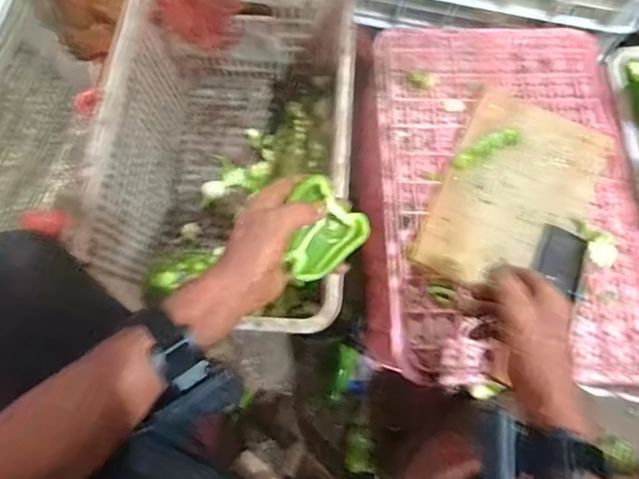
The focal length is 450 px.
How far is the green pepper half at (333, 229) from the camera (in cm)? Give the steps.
Edges: (320, 174), (320, 279)
Physical size ≈ 10.2 cm
Apparent size = 279 - 174 = 105 px
Distance = focal length * physical size / apparent size = 450 * 10.2 / 105 = 43.7 cm
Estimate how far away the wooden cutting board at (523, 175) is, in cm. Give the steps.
Edges: (546, 108), (468, 284)
Physical size ≈ 26.2 cm
Apparent size = sqrt((546 - 468)^2 + (284 - 108)^2) = 193 px
Distance = focal length * physical size / apparent size = 450 * 26.2 / 193 = 61.1 cm
